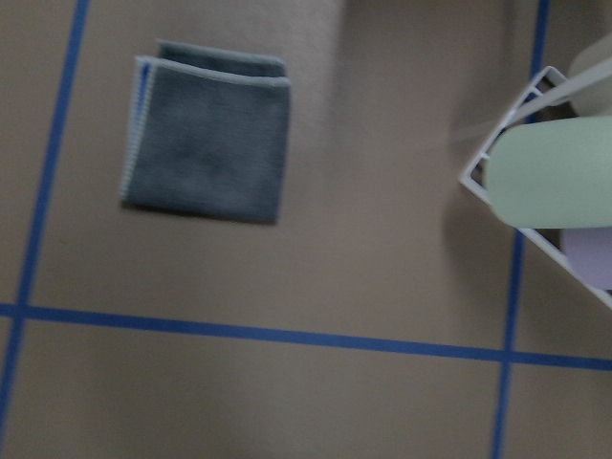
distance camera to the surface at x=478, y=88	39.6 cm
the white cup rack at pixel x=474, y=176 → the surface at x=102, y=229 length	31.5 cm
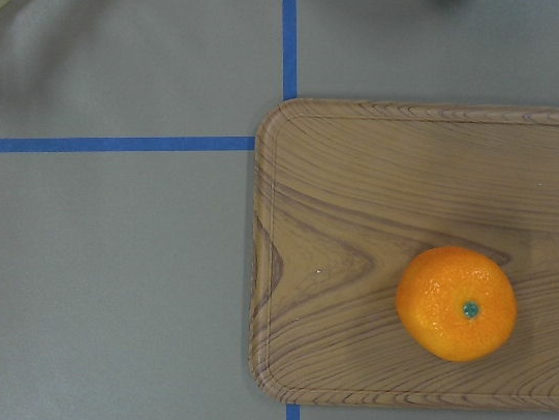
distance camera to the orange at pixel x=457, y=303	28.8 cm
the surface at x=162, y=407 → the orange at pixel x=457, y=303 length	21.8 cm
